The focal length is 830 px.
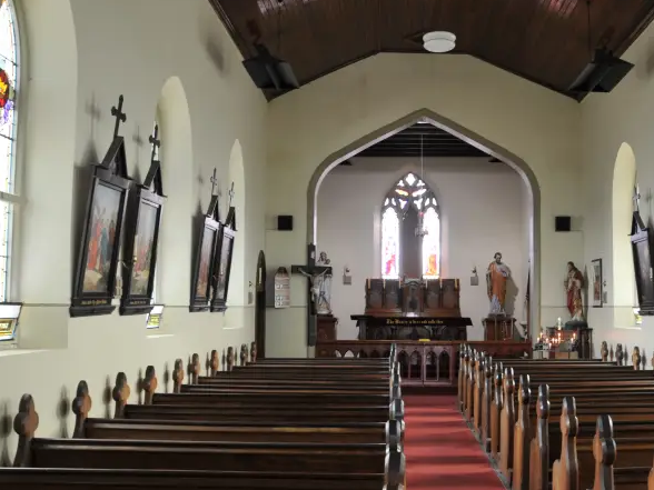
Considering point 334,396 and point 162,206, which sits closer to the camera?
point 334,396

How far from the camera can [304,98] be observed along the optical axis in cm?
1288

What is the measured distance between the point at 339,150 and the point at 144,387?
22.7 feet

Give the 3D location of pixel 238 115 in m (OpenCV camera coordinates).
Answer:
(-1.12, -1.67, 10.73)

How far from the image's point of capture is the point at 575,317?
12.3m

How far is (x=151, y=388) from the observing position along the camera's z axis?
6.62m

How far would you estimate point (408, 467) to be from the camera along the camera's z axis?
7.19 meters

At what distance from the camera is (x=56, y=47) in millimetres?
5483

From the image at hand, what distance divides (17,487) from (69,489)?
271mm

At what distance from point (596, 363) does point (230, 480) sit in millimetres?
7212

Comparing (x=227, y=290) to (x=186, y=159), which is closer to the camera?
(x=186, y=159)

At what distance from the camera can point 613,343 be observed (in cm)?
1076

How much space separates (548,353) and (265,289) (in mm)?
4377

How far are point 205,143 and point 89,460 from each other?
17.3ft

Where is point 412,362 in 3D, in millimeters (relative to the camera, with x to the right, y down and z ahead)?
(1465, 2026, 14235)

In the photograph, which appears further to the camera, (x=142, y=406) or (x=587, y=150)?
(x=587, y=150)

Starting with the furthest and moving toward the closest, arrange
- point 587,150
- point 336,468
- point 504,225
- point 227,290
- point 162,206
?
point 504,225, point 587,150, point 227,290, point 162,206, point 336,468

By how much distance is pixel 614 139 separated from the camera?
10.9m

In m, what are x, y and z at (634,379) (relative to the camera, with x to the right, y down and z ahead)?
(2.89, 1.27, 7.64)

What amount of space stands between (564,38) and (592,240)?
3.24 meters

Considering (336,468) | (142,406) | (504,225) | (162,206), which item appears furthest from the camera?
(504,225)

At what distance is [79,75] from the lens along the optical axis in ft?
18.1

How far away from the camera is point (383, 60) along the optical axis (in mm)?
12796
